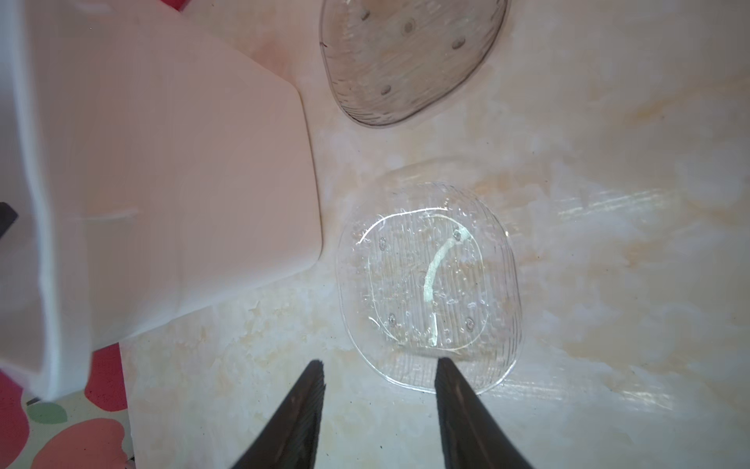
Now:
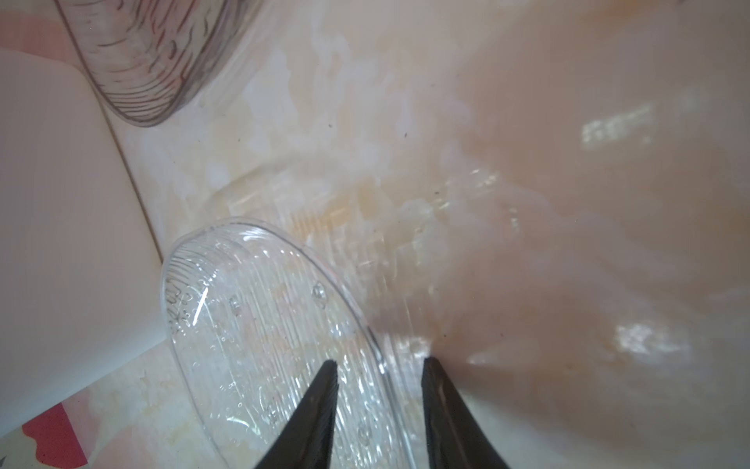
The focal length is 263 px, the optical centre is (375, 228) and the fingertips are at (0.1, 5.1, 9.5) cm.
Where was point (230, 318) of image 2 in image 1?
[374, 253]
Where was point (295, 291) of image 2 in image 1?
[439, 233]
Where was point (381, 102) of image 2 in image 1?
[522, 136]
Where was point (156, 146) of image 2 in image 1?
[346, 140]
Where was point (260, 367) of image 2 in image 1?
[392, 287]
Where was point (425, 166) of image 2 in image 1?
[541, 168]
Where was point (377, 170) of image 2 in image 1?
[512, 167]
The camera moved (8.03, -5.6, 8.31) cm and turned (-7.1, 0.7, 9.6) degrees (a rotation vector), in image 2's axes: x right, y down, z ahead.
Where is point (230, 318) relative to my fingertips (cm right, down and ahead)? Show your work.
Match in image 1: (374, 253)
Lens distortion: small
With the camera's turn undone = (374, 253) rotated by (7.1, -0.7, -9.6) degrees = (372, 221)
Disparity in x = 372 − 230 = 142 px
Pixels from centre = 372 − 375 = -3 px
Depth = (focal length × move right − pixels from centre × move ahead) / disparity = (263 × 8.03 − (-3) × 8.31) / 142 = (2111.89 − (-24.93)) / 142 = 2136.82 / 142 = 15.0 cm
Right of the camera ≈ -8.3 cm
Down from the camera ≈ 4.8 cm
From the fingertips = (right, down, depth) − fingertips = (-8.3, 4.8, 15.0) − (0.1, 5.1, 9.5) = (-8.4, -0.3, 5.5) cm
Would the fingertips close on that exact spot? no
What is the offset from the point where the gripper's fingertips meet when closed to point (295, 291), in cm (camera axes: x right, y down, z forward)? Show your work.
Match in image 1: (439, 233)
Lens distortion: small
With the camera's turn undone = (439, 233) rotated by (7.1, -0.7, -9.6) degrees = (433, 190)
Disparity in x = 433 − 295 = 138 px
Pixels from centre = 433 − 375 = 58 px
Depth = (focal length × move right − pixels from centre × move ahead) / disparity = (263 × 8.03 − 58 × 8.31) / 138 = (2111.89 − 481.98) / 138 = 1629.91 / 138 = 11.8 cm
Right of the camera ≈ -3.6 cm
Down from the camera ≈ 2.6 cm
From the fingertips = (right, down, depth) − fingertips = (-3.6, 2.6, 11.8) − (0.1, 5.1, 9.5) = (-3.7, -2.5, 2.3) cm
Would the fingertips close on that exact spot? no
